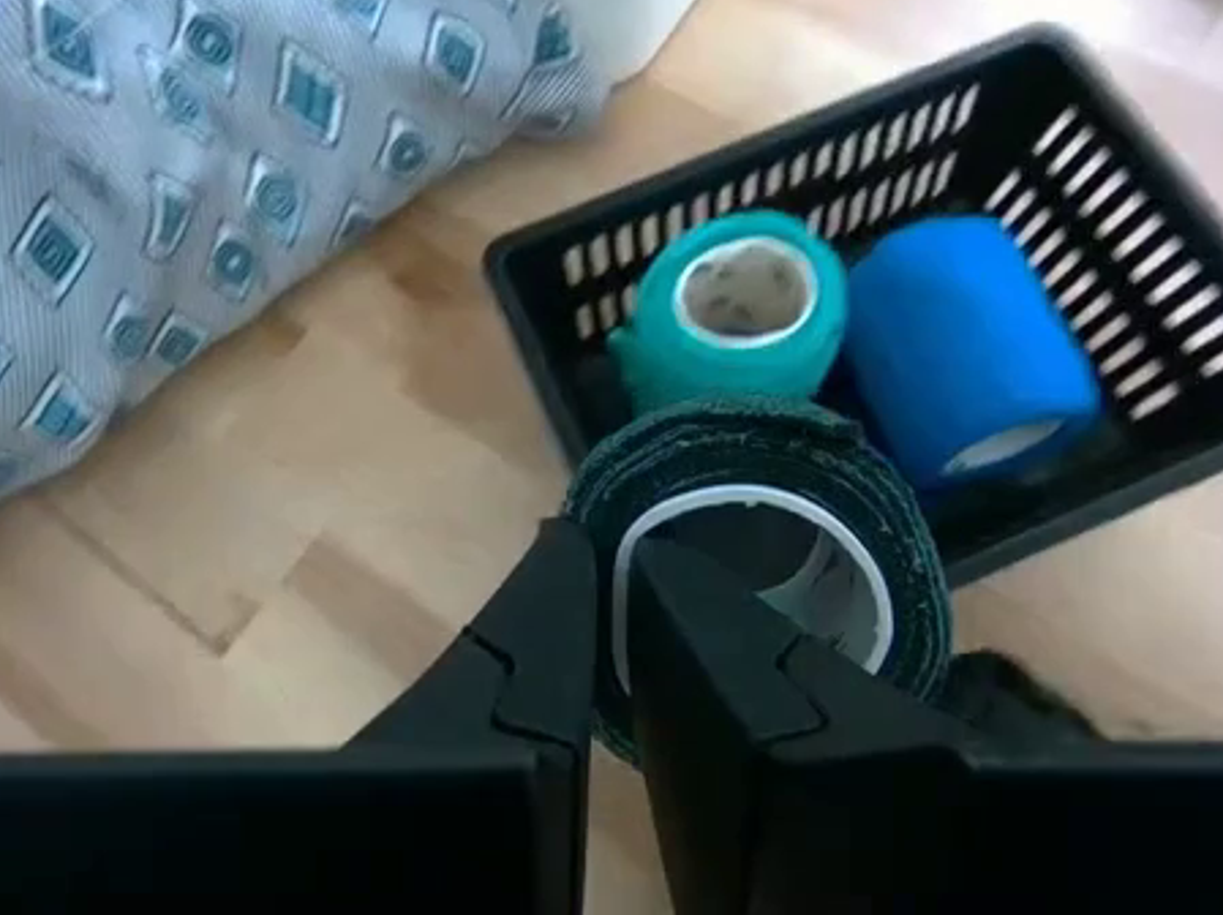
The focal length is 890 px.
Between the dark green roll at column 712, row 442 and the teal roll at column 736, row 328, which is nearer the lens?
dark green roll
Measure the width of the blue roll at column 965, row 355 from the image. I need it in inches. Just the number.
2
